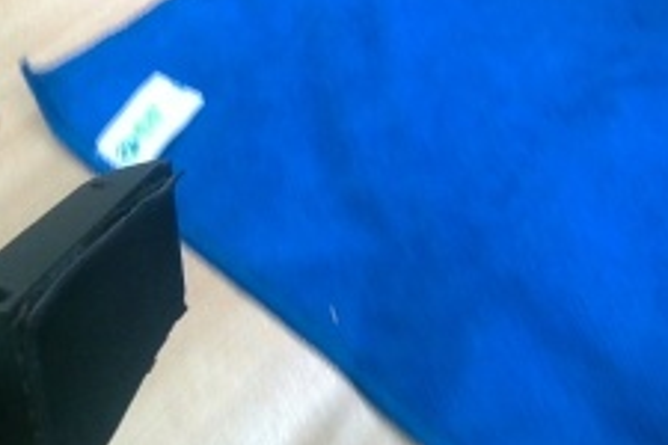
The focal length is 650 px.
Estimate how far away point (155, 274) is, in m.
0.085
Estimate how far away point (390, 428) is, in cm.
16.5
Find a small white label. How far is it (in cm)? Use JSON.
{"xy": [164, 105], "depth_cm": 21.8}
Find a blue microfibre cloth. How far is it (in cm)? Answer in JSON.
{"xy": [571, 13], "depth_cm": 24.3}
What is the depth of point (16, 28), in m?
0.238
